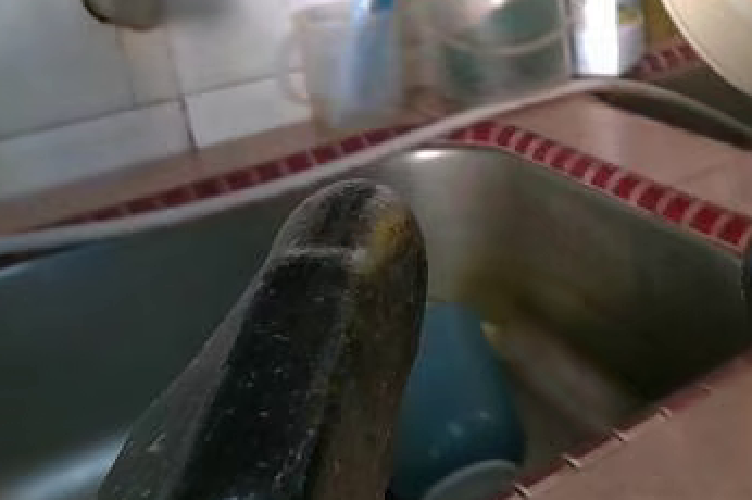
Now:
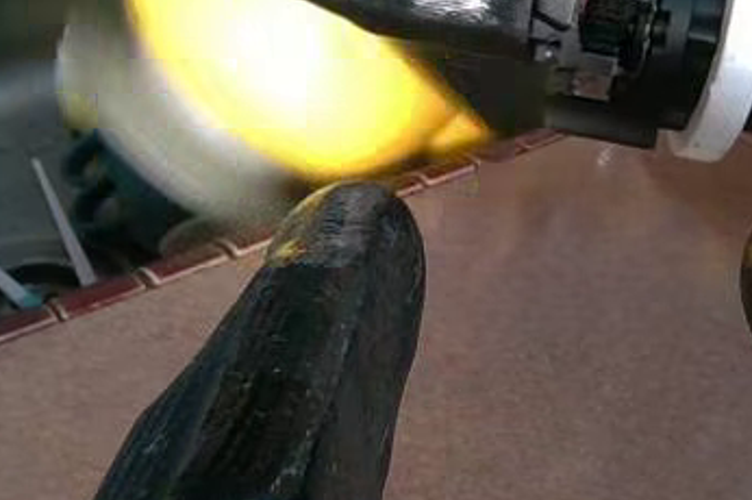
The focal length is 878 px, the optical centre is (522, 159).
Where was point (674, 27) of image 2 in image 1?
out of view
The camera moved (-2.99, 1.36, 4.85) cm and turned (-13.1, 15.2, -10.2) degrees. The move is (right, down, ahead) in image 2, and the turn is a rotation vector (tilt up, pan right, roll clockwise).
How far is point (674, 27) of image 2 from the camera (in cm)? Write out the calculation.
In image 1: out of view, so can't triangulate
Depth ≈ 19.3 cm
